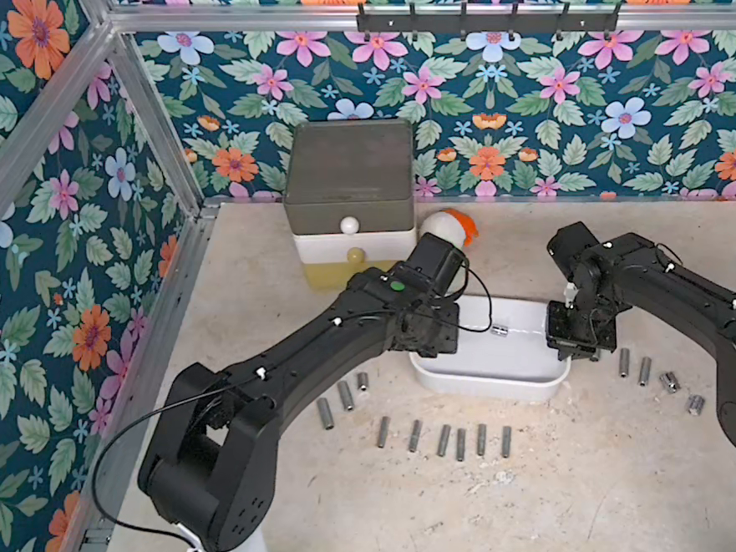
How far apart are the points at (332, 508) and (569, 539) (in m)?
0.331
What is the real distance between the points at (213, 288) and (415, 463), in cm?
49.4
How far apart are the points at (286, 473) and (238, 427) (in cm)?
47.4
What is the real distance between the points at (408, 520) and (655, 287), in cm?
47.2
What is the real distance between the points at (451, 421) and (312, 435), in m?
0.210
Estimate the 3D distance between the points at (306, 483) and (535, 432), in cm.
34.3
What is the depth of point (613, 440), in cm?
92.0
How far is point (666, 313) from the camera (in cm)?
65.9
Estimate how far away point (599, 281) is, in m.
0.745
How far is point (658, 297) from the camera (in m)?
0.664
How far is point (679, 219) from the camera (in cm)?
122.3
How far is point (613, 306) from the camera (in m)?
0.799
